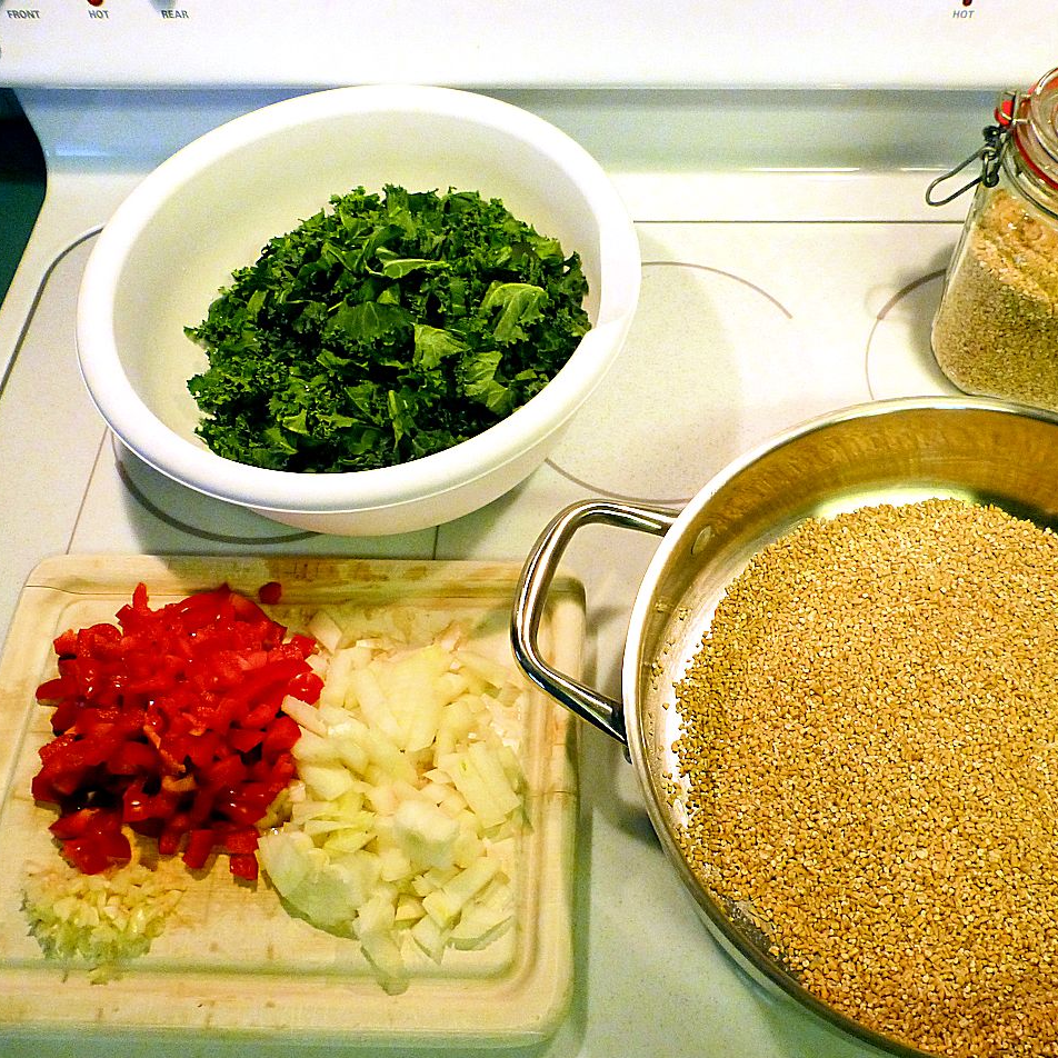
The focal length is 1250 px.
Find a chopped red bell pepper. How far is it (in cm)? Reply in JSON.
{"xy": [171, 730], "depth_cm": 52.4}
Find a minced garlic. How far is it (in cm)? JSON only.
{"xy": [100, 914], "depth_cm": 52.4}
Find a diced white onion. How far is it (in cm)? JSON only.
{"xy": [400, 794], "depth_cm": 54.4}
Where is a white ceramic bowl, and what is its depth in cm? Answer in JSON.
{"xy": [267, 206], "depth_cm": 64.4}
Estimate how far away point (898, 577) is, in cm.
60.6
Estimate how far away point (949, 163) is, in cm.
74.5
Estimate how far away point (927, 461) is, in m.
0.629
